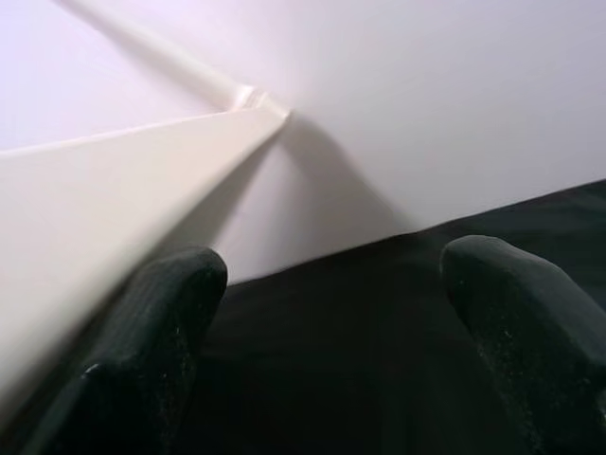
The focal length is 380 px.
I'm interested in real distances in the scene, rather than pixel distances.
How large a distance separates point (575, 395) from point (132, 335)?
0.070m

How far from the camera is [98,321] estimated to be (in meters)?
0.066

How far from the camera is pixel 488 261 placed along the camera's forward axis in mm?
82

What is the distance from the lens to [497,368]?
0.079 metres

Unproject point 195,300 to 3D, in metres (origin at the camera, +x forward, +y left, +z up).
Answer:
(0.079, 0.022, -0.016)

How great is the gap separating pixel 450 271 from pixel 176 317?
0.068 metres

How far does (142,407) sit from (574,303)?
7.4 cm

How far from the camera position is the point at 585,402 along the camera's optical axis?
0.057 m

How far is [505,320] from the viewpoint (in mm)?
75

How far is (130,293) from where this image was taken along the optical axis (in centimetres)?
7.2

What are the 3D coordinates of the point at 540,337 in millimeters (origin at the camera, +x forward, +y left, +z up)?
(65, -41, -20)

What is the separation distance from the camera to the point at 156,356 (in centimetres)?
6.4

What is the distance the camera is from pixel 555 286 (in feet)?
0.229

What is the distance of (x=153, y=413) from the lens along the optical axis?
65 millimetres

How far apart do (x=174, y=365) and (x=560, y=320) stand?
67mm

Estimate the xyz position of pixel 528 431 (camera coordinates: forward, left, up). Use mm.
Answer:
(70, -41, -38)
